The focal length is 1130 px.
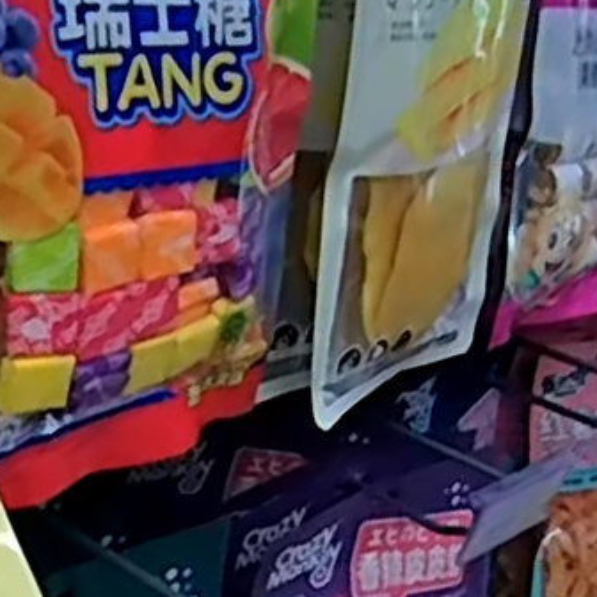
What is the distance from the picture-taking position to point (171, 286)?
1.327 feet

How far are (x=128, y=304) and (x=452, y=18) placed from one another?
0.19m

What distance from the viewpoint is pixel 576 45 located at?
0.61 meters

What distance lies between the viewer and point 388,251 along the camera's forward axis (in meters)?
0.50

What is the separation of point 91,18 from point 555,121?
13.02 inches

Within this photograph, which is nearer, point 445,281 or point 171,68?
point 171,68

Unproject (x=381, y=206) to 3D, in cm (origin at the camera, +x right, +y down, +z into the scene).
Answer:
(3.6, -3.9, 49.1)

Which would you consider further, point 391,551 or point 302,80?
point 391,551

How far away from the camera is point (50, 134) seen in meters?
0.35

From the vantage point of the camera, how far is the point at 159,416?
436mm

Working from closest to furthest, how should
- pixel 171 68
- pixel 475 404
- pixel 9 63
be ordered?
pixel 9 63 → pixel 171 68 → pixel 475 404

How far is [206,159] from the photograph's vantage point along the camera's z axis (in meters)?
0.40

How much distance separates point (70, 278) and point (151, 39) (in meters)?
0.08

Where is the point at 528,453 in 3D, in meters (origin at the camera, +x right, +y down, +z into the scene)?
(0.176, 0.119, 0.852)

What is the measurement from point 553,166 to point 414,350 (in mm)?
141

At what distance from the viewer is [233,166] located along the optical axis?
16.61 inches

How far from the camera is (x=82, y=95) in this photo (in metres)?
0.36

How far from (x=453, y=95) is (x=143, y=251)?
0.591 feet

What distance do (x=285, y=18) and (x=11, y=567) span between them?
0.772 ft

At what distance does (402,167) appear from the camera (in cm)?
48.3

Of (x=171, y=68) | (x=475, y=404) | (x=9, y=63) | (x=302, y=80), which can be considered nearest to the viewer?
(x=9, y=63)

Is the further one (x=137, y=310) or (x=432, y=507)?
(x=432, y=507)

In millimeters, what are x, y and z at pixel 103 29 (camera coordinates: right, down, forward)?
(-59, -81, 358)
